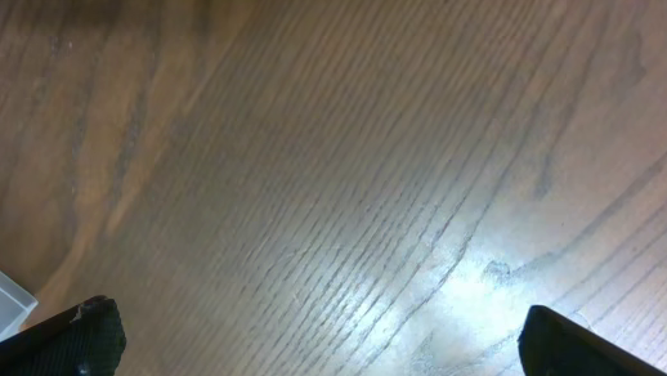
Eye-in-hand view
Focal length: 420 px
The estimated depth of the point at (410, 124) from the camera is 22cm.
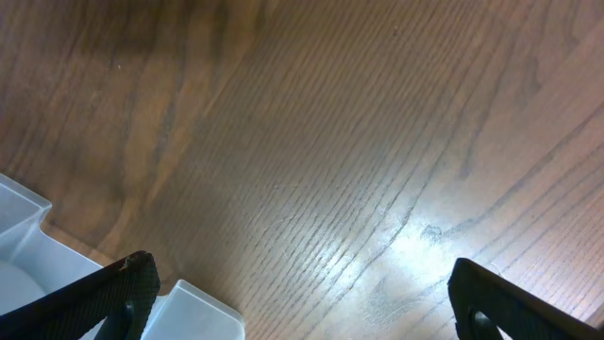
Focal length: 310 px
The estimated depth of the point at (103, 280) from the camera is 7cm.
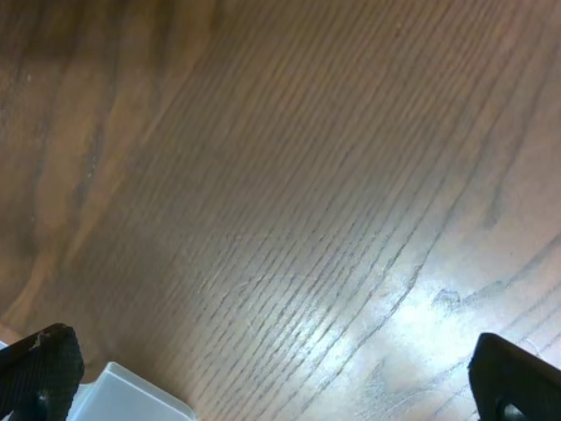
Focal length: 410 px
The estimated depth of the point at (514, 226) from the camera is 23cm.
